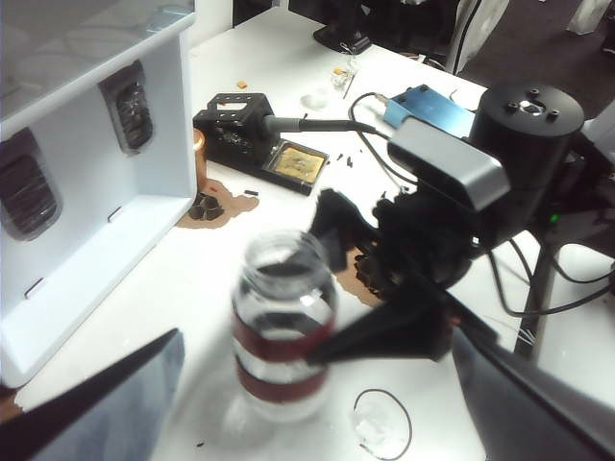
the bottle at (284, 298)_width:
2.2 inches
